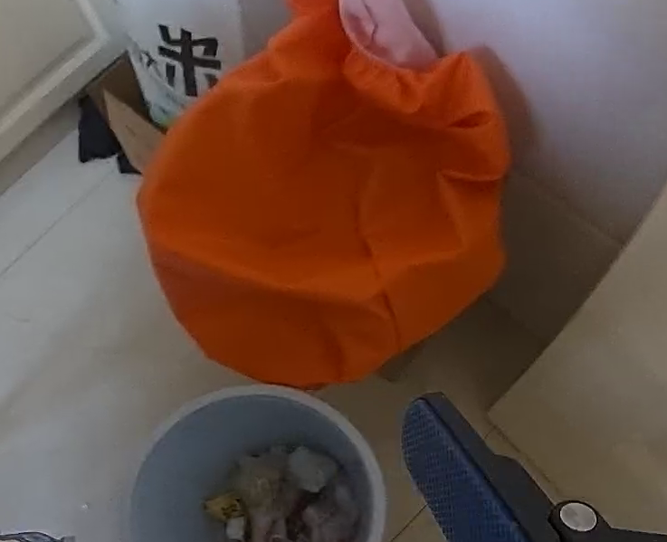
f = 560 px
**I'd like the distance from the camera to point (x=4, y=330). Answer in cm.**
I'd estimate 83.5 centimeters.

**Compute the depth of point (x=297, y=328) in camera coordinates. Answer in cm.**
I'd say 48.8 centimeters.

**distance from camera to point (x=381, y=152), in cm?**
It's 48.5 centimeters away.

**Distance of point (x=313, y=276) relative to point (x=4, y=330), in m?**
Roughly 0.664 meters in a straight line.

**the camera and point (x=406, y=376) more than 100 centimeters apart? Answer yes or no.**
no

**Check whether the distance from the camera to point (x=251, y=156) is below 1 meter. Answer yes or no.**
yes

